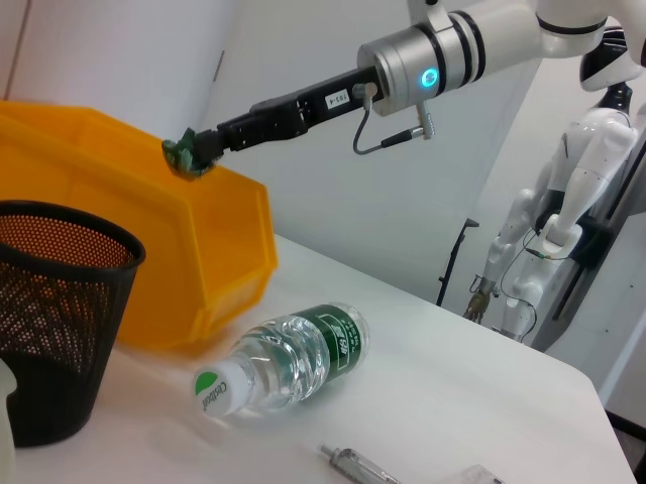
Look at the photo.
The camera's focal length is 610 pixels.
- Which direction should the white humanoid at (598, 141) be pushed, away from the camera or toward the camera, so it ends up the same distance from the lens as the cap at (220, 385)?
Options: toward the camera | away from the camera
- toward the camera
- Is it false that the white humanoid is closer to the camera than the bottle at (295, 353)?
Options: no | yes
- yes
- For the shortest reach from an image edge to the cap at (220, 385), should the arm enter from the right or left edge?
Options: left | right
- left
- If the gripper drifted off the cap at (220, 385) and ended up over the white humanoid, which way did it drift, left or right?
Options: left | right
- right
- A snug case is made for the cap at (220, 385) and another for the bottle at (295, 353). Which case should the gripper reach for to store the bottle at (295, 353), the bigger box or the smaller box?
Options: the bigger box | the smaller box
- the bigger box
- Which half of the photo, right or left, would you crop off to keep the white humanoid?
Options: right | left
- left
